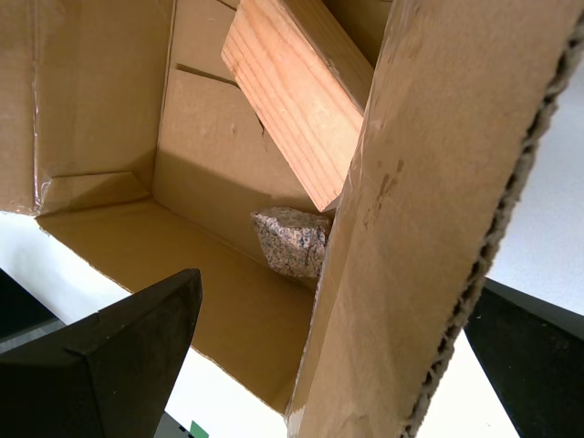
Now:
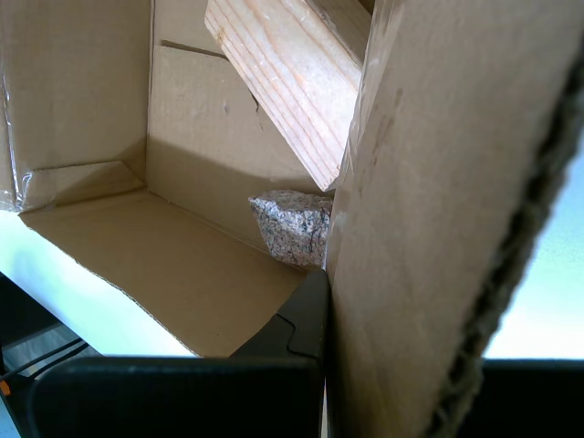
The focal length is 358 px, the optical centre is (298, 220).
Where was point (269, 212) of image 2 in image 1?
[270, 227]
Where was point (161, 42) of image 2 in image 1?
[176, 66]
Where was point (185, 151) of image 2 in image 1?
[193, 166]
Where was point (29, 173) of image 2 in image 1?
[48, 180]
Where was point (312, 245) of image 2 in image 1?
[308, 259]
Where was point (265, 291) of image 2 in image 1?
[263, 300]
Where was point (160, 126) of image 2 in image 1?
[170, 142]
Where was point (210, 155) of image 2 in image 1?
[216, 171]
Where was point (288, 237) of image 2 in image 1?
[286, 251]
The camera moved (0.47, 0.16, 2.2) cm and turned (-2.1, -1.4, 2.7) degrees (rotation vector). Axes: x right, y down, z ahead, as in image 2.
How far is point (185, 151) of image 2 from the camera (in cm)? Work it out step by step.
In image 1: (193, 166)
Lens distortion: small
Without the rotation = (193, 166) rotated by (2.1, 1.4, -2.7) degrees = (199, 158)
Parallax in x = 199 − 185 = 14 px
Pixels from centre = 199 − 298 = -99 px
Depth = (focal length × move right − pixels from centre × move ahead) ÷ parallax = (358 × 0.47 − (-99) × 2.2) ÷ 14 = (168.26 − (-217.8)) ÷ 14 = 386.06 ÷ 14 = 27.6 cm
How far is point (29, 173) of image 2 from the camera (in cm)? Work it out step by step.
In image 1: (48, 180)
Lens distortion: small
Without the rotation = (48, 180) rotated by (2.1, 1.4, -2.7) degrees = (58, 179)
Parallax in x = 58 − 29 = 29 px
Pixels from centre = 58 − 298 = -240 px
Depth = (focal length × move right − pixels from centre × move ahead) ÷ parallax = (358 × 0.47 − (-240) × 2.2) ÷ 29 = (168.26 − (-528)) ÷ 29 = 696.26 ÷ 29 = 24.0 cm
